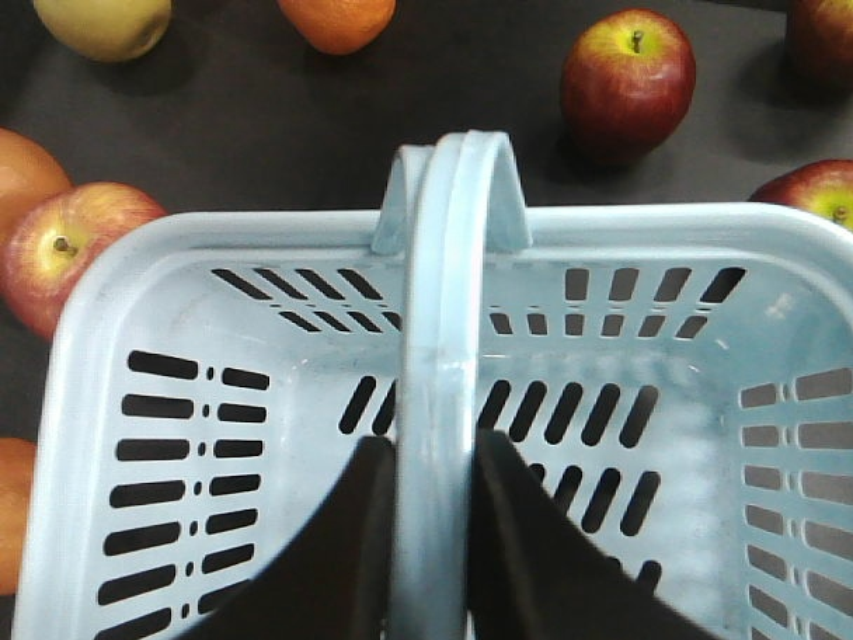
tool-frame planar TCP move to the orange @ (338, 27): Left 5.5 cm, then up 7.3 cm.
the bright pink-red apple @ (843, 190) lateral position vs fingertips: Right 19.3 cm.
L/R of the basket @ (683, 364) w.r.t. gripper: Right.
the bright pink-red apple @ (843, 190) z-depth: 32.6 cm.
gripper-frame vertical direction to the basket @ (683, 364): Down.
